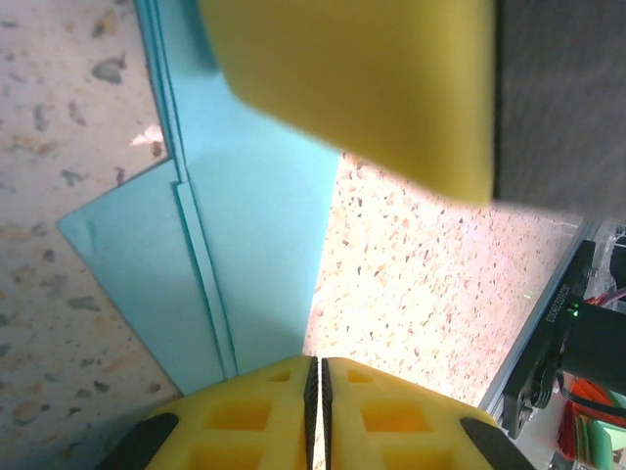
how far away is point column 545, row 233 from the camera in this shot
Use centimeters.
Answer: 25.1 cm
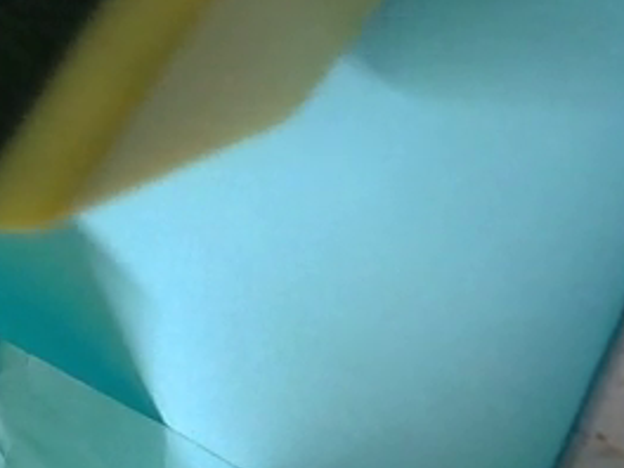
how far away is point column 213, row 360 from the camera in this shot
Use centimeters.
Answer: 9.9 cm
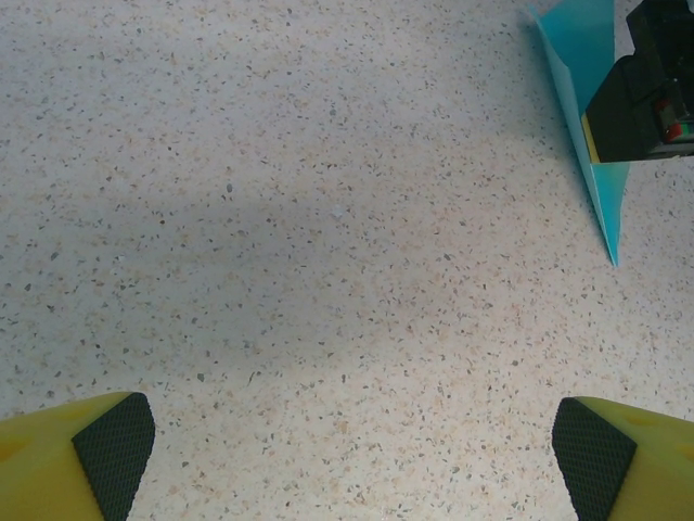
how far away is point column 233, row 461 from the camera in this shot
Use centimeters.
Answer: 20.3 cm
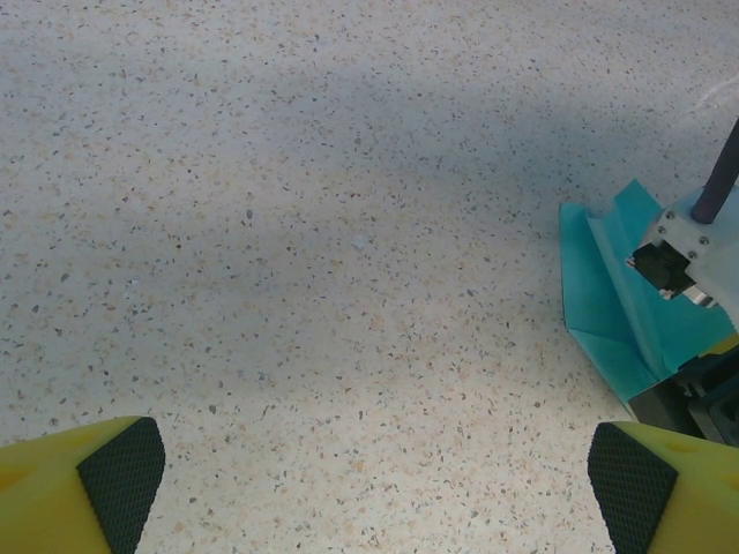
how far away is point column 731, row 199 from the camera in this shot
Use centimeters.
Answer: 18.2 cm
